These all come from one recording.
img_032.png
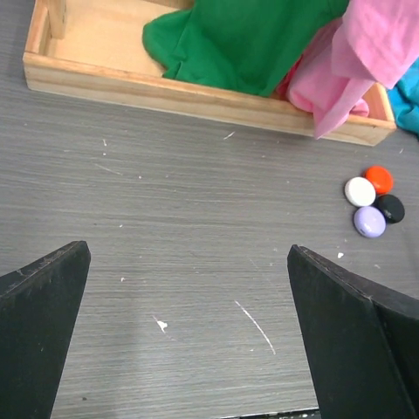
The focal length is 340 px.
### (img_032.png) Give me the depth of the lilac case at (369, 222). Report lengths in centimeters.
51.0 cm

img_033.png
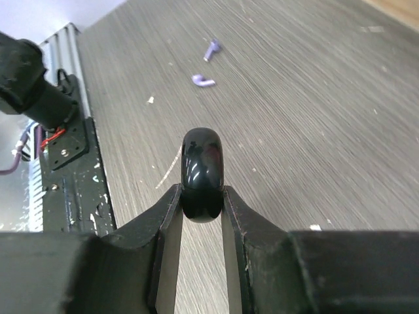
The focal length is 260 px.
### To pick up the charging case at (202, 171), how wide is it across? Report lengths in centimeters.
2.0 cm

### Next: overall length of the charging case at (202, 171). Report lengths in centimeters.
4.8 cm

